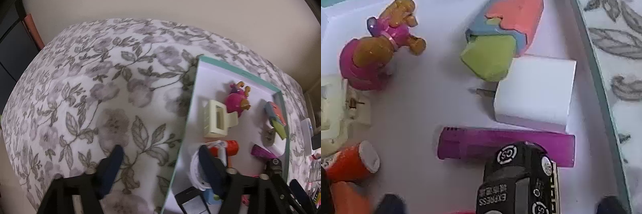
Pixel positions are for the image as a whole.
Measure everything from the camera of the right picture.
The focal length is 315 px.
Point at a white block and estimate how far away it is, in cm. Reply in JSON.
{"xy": [535, 91], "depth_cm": 17.1}
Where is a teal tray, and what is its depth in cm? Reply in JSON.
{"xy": [599, 81], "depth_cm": 16.8}
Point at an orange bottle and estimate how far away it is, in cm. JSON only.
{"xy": [353, 160], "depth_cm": 17.3}
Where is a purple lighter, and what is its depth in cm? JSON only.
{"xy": [461, 148], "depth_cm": 18.1}
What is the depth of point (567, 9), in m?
0.218
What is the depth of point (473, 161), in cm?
18.7
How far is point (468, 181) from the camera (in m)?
0.183
